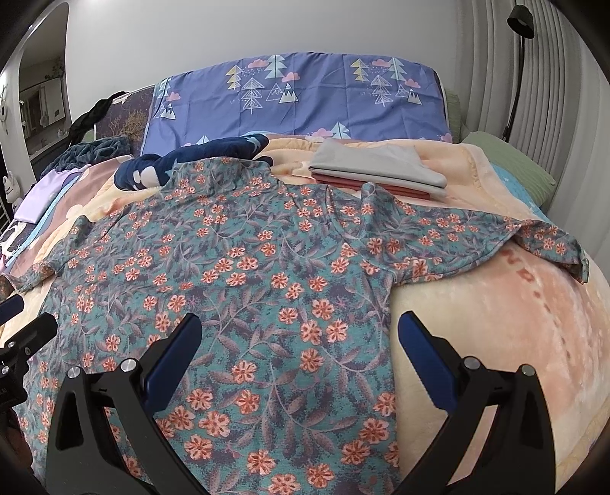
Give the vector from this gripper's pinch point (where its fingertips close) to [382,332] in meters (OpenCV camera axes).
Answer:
(0.058, 0.026, 0.028)

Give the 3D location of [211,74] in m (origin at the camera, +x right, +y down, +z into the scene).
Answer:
(-0.446, -0.847, 0.856)

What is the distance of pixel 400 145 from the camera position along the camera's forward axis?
50.5cm

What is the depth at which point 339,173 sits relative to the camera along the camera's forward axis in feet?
1.131

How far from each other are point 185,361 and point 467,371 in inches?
4.37

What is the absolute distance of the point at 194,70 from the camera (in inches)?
33.61

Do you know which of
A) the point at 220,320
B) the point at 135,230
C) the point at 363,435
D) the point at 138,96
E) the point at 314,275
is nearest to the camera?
the point at 363,435

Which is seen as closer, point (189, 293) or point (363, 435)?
point (363, 435)

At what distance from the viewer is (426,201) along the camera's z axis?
1.098 ft

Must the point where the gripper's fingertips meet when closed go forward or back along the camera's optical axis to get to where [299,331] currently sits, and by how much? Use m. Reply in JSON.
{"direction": "forward", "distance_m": 0.054}

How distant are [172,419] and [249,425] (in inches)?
2.42

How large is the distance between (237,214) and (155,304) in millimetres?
169

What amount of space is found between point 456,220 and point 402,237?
0.110 meters

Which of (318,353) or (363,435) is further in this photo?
(318,353)

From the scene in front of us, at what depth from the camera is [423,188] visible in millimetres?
326

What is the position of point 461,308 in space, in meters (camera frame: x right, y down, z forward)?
(0.148, 0.057, 0.175)

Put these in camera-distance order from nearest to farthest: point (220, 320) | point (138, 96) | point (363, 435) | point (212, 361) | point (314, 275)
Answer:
1. point (363, 435)
2. point (212, 361)
3. point (220, 320)
4. point (314, 275)
5. point (138, 96)

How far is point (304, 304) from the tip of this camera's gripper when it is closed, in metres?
0.072

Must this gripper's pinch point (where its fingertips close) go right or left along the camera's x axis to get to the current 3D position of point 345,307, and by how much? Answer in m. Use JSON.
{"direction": "right", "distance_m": 0.035}

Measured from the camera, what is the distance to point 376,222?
0.842 feet

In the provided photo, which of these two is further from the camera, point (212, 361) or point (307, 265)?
point (307, 265)

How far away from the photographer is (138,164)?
0.413 metres

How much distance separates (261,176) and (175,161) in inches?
7.44

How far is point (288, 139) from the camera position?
24.47 inches

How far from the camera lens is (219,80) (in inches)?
34.12

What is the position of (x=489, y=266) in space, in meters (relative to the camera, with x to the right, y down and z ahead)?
(0.211, 0.022, 0.200)

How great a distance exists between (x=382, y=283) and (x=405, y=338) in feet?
0.311
